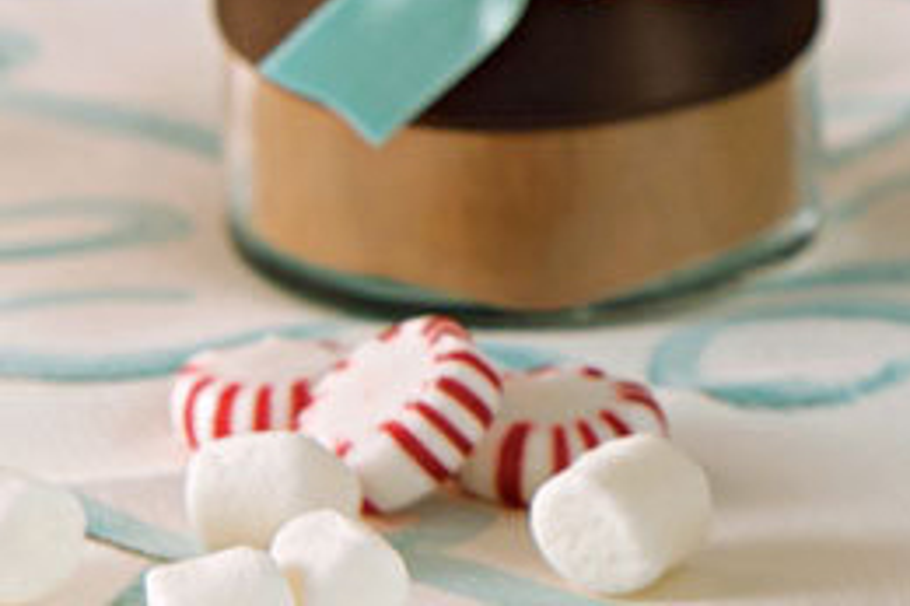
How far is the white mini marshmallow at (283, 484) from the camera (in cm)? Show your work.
Endpoints: (185, 511), (355, 476)
Real size ≈ 2.2 cm
Size in pixels = sqrt((355 - 185)^2 + (511 - 476)^2) = 174 px
Focal length ≈ 5130 px
Distance = focal length * real size / size in pixels = 5130 * 2.2 / 174 = 64.9 cm
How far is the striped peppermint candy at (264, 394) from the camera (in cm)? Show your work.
Endpoints: (170, 393), (340, 359)
Real size ≈ 2.3 cm
Size in pixels = sqrt((340 - 170)^2 + (393 - 359)^2) = 173 px
Distance = focal length * real size / size in pixels = 5130 * 2.3 / 173 = 68.2 cm
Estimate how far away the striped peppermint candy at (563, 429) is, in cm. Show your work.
Endpoints: (462, 487), (650, 388)
Real size ≈ 2.7 cm
Size in pixels = sqrt((650 - 462)^2 + (487 - 388)^2) = 212 px
Distance = focal length * real size / size in pixels = 5130 * 2.7 / 212 = 65.3 cm
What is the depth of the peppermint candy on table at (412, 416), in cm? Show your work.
Endpoints: (345, 467), (480, 349)
Real size ≈ 2.3 cm
Size in pixels = sqrt((480 - 345)^2 + (467 - 349)^2) = 179 px
Distance = focal length * real size / size in pixels = 5130 * 2.3 / 179 = 65.9 cm
